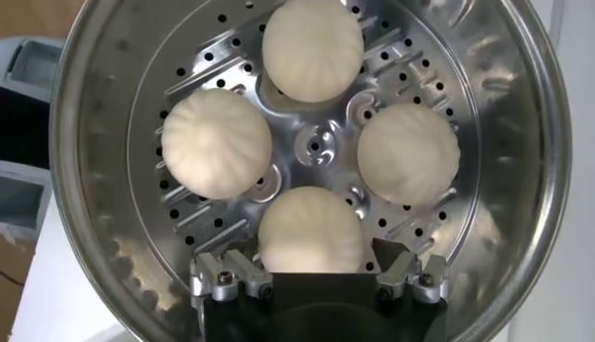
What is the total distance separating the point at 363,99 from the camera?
0.248 m

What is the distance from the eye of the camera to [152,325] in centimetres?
15.9

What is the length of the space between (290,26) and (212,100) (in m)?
0.073

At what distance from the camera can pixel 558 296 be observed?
15.42 inches

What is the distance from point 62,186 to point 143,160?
0.070m

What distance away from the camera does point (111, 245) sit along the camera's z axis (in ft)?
0.567

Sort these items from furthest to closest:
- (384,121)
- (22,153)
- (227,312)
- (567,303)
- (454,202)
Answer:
1. (22,153)
2. (567,303)
3. (454,202)
4. (384,121)
5. (227,312)

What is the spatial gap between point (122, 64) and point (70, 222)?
107 millimetres

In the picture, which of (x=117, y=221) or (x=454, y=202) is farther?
(x=454, y=202)

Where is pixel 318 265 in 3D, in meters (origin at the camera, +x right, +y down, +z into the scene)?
(0.013, 0.069, 0.225)

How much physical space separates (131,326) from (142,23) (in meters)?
0.186

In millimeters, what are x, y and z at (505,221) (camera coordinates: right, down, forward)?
(136, 33, 201)

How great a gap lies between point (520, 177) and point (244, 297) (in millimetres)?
188

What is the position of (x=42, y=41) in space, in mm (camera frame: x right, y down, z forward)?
(-748, -379, 874)

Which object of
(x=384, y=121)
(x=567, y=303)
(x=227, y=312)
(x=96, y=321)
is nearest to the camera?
(x=227, y=312)

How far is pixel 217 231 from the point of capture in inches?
9.15

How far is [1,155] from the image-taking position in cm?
71.7

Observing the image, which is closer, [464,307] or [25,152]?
[464,307]

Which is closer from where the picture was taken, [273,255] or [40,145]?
[273,255]

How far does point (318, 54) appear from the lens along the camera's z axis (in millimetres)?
205

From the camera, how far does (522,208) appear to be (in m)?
0.189

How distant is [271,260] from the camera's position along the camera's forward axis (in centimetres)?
22.9

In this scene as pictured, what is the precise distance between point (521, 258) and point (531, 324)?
0.296 metres
